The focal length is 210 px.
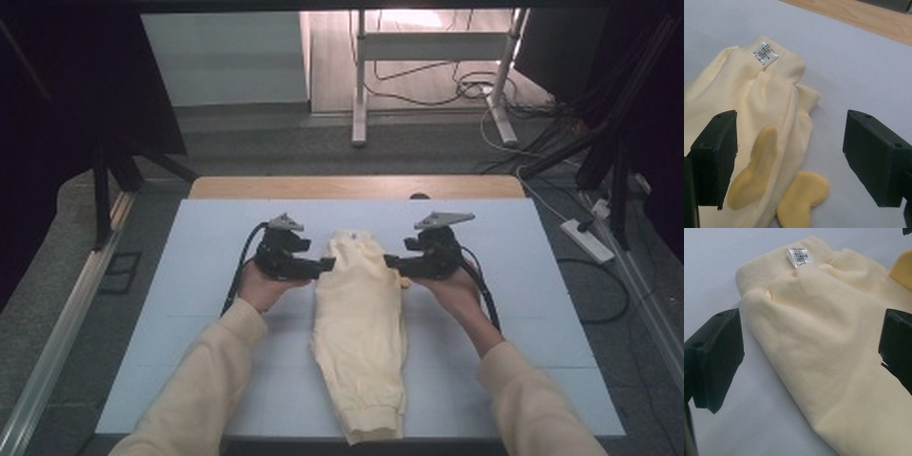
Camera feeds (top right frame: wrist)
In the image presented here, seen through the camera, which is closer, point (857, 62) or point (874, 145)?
point (874, 145)

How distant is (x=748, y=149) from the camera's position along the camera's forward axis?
141 millimetres

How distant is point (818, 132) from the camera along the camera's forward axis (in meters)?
0.19

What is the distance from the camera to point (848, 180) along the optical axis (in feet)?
0.54

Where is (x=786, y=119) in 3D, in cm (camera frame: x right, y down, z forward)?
(-0.8, 0.4, 14.1)

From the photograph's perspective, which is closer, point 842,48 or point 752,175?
point 752,175

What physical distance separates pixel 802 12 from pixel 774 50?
16.9 cm

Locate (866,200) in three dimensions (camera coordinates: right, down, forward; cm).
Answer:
(4.9, 6.3, 15.7)

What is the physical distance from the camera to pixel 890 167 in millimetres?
74

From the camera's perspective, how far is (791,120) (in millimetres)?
143

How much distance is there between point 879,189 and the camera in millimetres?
79

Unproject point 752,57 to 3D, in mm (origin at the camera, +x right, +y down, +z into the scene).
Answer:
(-38, -47, 170)

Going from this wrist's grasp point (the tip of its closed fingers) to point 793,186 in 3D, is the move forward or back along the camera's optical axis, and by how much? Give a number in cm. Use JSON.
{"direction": "forward", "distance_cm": 3.6}

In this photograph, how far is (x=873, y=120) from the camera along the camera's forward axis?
9.3cm

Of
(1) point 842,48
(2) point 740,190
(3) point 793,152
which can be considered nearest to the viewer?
(2) point 740,190

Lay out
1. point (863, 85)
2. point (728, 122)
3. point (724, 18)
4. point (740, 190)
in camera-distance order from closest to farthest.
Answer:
1. point (728, 122)
2. point (740, 190)
3. point (863, 85)
4. point (724, 18)

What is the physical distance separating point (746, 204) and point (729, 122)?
6.0cm

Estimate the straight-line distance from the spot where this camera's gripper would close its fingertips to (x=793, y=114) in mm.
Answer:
34

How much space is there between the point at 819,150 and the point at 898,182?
0.11 metres

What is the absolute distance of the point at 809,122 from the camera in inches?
6.97

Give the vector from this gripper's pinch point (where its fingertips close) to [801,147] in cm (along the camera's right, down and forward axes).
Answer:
(0.8, 2.0, 5.0)

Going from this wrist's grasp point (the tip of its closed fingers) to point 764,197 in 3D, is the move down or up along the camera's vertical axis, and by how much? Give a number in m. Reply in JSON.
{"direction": "down", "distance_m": 0.043}

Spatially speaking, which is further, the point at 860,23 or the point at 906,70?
the point at 860,23

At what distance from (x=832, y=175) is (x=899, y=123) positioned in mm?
78

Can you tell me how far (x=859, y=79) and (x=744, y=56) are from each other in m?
0.12

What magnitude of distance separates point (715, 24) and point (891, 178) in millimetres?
315

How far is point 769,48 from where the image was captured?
17.3 cm
